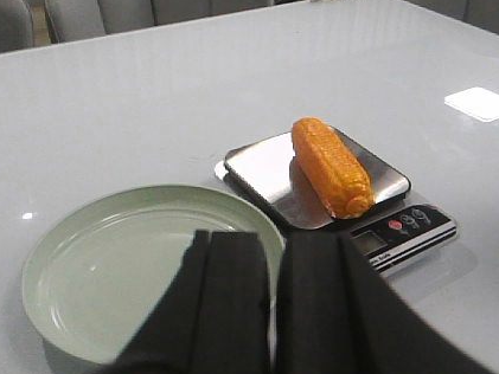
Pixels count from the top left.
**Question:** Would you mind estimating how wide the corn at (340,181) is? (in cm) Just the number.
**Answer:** 4.3

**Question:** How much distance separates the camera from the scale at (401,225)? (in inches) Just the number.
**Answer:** 20.0

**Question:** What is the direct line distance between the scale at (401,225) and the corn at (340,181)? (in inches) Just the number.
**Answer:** 3.1

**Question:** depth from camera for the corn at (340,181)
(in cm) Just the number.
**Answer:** 47.2

